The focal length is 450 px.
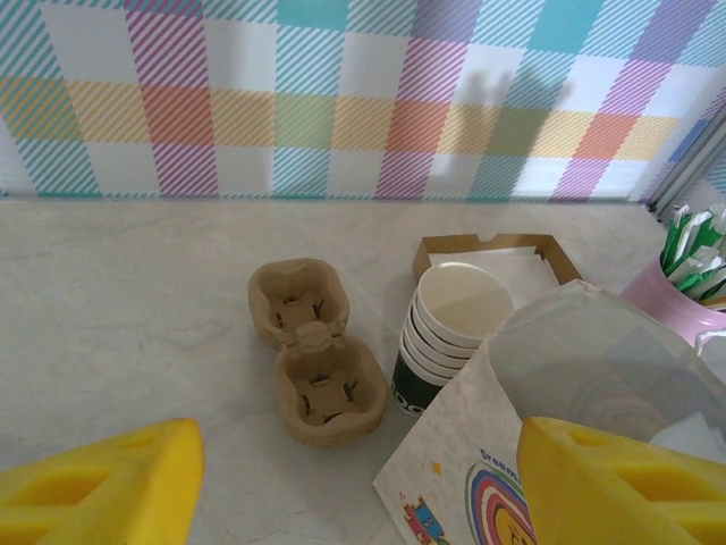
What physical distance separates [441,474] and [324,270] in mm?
283

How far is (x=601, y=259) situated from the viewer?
2.443 feet

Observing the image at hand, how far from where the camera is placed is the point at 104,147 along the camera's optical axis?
0.63 metres

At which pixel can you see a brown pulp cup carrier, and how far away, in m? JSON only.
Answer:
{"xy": [312, 363], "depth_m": 0.471}

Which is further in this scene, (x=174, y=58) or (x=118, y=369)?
(x=174, y=58)

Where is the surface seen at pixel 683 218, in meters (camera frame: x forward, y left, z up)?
(0.489, -0.362, 0.062)

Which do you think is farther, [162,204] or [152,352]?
[162,204]

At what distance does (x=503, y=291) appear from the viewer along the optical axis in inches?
15.93

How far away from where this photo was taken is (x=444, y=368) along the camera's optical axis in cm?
39.9

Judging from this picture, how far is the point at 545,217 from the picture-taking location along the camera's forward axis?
800 millimetres

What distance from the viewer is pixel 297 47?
57.6 centimetres

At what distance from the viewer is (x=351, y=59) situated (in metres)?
0.60

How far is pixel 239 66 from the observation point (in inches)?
22.88

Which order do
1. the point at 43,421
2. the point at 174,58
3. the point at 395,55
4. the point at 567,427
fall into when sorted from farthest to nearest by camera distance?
the point at 395,55, the point at 174,58, the point at 43,421, the point at 567,427

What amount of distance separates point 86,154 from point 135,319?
0.901ft

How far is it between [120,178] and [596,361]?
66.8cm

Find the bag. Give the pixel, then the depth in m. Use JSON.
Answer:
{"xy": [567, 386], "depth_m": 0.342}

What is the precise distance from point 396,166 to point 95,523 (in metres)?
0.72

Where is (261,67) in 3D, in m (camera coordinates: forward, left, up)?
(0.588, 0.126, 0.274)
